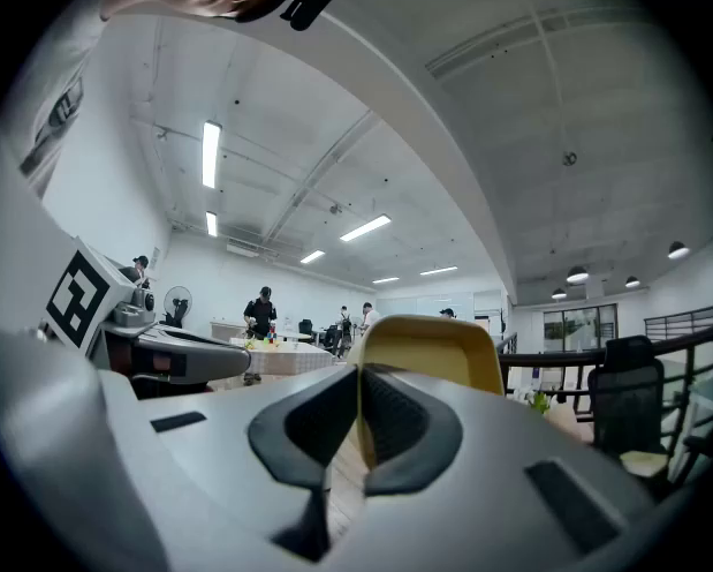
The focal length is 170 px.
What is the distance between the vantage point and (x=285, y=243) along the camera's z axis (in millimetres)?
5379

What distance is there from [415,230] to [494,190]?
2.13 meters

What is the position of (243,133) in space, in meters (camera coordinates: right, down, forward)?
(-1.578, -2.082, 1.652)

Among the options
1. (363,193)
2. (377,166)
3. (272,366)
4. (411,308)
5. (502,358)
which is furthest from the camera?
(411,308)

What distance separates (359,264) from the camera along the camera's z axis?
7.07 metres

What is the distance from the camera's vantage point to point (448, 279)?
216.06 inches

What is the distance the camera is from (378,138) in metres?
1.96

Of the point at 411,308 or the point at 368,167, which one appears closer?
the point at 368,167

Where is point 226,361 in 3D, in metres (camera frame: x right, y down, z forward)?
(-0.110, 0.064, 0.121)

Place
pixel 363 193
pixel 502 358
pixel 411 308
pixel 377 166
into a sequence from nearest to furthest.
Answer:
pixel 502 358 → pixel 377 166 → pixel 363 193 → pixel 411 308

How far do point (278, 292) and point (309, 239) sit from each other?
2.04 meters

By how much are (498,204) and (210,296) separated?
743.9 centimetres

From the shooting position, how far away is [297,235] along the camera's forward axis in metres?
5.03

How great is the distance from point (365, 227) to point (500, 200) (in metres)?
2.64

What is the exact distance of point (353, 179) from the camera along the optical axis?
9.118 feet

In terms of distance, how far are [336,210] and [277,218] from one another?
209.9 centimetres

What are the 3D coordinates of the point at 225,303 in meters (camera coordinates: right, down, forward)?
(-3.899, 0.558, 4.469)

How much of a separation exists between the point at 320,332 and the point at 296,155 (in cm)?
518.0

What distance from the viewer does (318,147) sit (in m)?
1.99

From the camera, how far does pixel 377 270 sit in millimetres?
7279

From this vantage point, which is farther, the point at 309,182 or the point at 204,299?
the point at 204,299

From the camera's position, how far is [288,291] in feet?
18.85

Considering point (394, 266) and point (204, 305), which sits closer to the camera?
point (204, 305)
